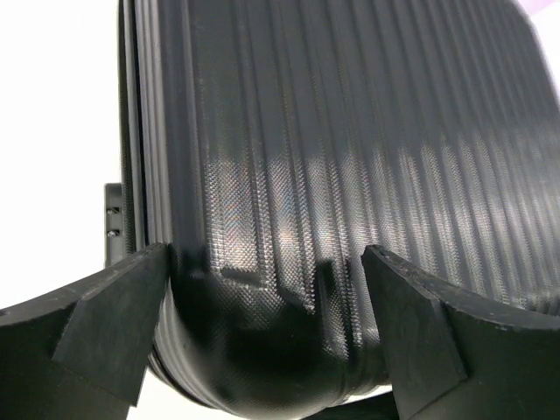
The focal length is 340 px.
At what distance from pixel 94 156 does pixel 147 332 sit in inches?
10.08

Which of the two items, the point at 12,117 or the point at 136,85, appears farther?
the point at 12,117

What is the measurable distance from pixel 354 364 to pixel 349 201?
0.069 meters

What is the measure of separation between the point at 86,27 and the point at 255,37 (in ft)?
0.963

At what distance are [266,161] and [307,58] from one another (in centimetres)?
6.3

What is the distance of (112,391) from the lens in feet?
0.317

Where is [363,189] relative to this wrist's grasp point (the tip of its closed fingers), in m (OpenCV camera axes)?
(0.045, -0.027, 0.011)

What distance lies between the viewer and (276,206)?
13.7 centimetres

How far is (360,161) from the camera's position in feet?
0.537

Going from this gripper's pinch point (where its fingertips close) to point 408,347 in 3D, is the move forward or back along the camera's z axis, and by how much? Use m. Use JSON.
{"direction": "back", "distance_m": 0.048}

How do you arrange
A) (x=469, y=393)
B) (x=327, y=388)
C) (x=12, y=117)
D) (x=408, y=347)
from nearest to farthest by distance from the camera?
(x=469, y=393) → (x=408, y=347) → (x=327, y=388) → (x=12, y=117)

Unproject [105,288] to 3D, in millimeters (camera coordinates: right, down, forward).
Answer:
(-49, 21, 95)

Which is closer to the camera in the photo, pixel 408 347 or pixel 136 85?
pixel 408 347

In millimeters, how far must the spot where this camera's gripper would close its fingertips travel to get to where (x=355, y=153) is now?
63

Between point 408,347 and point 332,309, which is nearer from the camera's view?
point 408,347

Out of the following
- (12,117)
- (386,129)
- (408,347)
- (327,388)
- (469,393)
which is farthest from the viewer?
(12,117)

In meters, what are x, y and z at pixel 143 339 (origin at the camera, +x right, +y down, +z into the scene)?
(-0.048, 0.044, 0.118)

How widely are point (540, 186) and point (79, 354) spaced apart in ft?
0.918

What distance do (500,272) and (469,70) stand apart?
0.138 m

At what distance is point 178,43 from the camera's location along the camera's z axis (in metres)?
0.140

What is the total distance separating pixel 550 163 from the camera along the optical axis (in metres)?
0.248

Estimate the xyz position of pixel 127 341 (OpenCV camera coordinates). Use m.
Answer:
(-0.048, 0.041, 0.105)

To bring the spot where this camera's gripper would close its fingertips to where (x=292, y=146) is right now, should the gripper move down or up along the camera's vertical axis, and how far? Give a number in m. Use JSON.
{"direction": "up", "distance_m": 0.045}

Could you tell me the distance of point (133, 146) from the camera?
0.159 metres

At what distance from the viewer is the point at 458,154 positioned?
201mm

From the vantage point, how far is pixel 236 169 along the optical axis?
0.133 m

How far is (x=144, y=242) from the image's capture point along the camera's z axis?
5.98 inches
